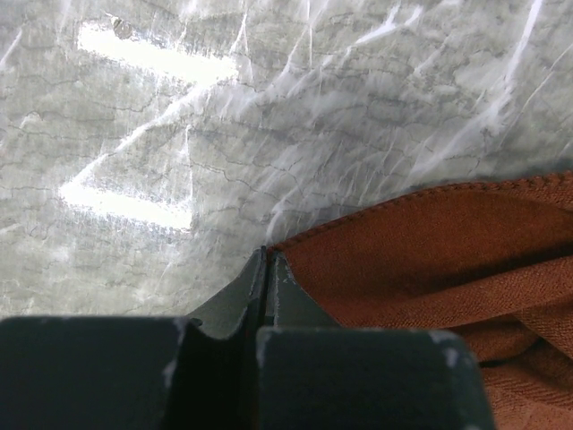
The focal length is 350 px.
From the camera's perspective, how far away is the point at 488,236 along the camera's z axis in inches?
5.83

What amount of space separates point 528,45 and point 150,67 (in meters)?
0.145

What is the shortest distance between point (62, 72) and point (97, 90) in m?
0.013

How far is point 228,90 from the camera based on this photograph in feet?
0.431

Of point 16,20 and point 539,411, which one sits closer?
point 16,20

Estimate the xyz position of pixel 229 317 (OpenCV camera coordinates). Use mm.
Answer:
(-13, 23, 79)

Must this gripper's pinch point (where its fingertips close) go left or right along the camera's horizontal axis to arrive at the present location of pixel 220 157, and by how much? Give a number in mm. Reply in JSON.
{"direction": "left", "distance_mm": 20}

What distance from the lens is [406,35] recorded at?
131 mm

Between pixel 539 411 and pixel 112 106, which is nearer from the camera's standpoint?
pixel 112 106

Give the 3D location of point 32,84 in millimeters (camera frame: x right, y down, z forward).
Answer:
(-91, -48, 125)

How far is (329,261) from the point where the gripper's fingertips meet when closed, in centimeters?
2.5

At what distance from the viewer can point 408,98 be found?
0.452 feet

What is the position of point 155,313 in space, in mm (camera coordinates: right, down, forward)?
(-58, 43, 157)

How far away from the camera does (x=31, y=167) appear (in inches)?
5.25

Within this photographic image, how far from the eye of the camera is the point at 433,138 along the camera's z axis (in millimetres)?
143

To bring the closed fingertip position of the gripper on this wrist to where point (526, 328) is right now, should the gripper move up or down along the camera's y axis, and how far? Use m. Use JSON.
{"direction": "down", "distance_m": 0.032}

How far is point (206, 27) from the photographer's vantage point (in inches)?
4.88

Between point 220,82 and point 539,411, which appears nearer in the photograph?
point 220,82

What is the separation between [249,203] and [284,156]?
0.079ft

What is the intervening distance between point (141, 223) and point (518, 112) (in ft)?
0.532

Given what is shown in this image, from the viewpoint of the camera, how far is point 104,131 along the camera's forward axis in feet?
0.432

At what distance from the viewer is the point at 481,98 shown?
0.460 ft

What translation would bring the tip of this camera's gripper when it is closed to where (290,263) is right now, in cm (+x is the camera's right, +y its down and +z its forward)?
(0.8, 0.2, 0.2)

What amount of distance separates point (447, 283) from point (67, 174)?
0.163 m

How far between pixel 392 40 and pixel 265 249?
95 mm
